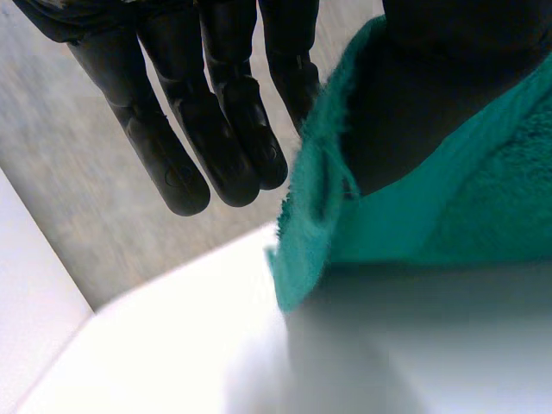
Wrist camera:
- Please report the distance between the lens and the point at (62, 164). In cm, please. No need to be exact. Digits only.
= 55
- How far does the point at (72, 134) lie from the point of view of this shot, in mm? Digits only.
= 543
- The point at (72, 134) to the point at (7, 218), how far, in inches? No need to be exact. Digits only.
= 6
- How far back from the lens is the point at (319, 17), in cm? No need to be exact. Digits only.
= 57
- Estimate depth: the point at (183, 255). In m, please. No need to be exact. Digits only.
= 0.60
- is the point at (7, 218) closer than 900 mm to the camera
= Yes.
